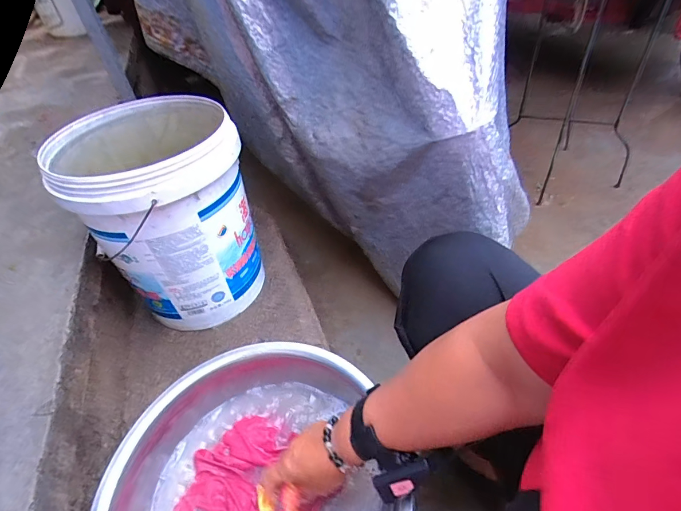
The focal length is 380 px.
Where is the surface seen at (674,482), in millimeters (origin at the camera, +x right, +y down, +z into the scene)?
(142, 96, 162)

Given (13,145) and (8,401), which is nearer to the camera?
(8,401)

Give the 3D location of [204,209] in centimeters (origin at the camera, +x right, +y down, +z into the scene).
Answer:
(-22.2, -7.5, 62.4)

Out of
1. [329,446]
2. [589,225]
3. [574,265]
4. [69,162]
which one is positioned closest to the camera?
[574,265]

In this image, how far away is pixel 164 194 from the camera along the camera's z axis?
55.2 cm

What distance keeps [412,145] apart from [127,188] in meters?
0.439

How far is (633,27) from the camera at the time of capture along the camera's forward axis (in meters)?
1.548

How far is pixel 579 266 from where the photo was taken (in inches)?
9.96

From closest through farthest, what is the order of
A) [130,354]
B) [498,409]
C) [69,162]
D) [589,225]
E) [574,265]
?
[574,265]
[498,409]
[69,162]
[130,354]
[589,225]

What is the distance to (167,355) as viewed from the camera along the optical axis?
2.476 feet

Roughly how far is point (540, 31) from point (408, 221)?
1.491 m

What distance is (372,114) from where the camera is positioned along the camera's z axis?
0.683m

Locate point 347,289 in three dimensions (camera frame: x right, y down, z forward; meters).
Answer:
(0.020, 0.093, 1.070)

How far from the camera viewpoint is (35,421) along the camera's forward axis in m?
0.444

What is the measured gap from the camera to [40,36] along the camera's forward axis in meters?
1.824

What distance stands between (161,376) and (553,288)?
27.41 inches

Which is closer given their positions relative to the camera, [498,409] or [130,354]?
[498,409]

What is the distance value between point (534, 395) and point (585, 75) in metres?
1.700

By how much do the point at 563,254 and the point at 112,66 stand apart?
145.1 cm

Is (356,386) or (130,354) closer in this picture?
(356,386)

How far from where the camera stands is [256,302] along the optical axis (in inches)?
32.99

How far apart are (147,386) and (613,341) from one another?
0.739 m

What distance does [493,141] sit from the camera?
59.6 centimetres
